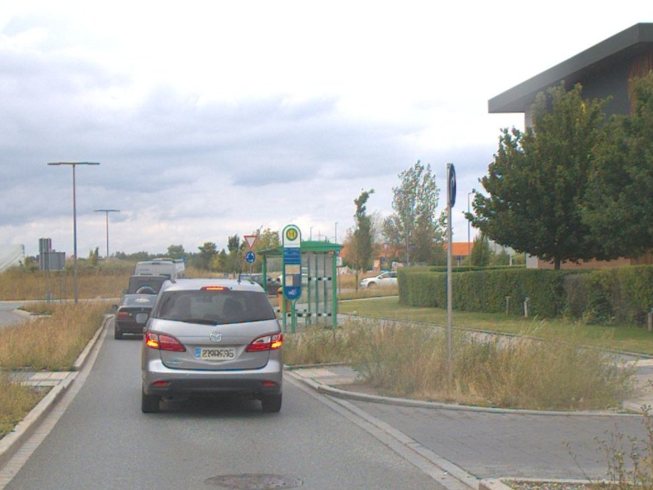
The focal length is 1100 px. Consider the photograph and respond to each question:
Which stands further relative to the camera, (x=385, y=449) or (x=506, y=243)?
(x=506, y=243)

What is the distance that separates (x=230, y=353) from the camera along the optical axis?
1267 centimetres

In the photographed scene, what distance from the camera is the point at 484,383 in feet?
48.4

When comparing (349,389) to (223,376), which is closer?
(223,376)

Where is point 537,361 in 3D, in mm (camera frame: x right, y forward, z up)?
(2881, 15095, -1519)

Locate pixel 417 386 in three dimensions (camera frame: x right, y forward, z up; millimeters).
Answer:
(1264, 15311, -1878)

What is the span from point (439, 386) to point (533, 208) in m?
17.8

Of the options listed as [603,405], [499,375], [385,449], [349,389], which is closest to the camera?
[385,449]

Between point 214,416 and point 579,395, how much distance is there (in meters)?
4.52

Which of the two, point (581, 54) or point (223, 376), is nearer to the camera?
point (223, 376)

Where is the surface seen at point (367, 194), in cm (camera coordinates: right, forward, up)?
(247, 6600, 290)

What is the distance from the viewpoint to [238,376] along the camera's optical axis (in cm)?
1255

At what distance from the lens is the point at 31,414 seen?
1205 cm

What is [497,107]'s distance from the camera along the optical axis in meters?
52.7

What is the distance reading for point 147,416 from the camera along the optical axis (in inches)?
497

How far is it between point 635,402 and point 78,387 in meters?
8.40

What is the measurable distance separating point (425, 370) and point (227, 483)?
25.3 ft

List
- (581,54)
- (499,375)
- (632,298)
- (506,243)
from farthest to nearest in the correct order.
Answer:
1. (581,54)
2. (506,243)
3. (632,298)
4. (499,375)

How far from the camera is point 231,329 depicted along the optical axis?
12.6 meters

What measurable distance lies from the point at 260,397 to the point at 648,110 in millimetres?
12886

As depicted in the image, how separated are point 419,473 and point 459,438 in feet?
6.52

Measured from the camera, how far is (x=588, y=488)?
7956mm

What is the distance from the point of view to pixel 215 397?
1312 cm
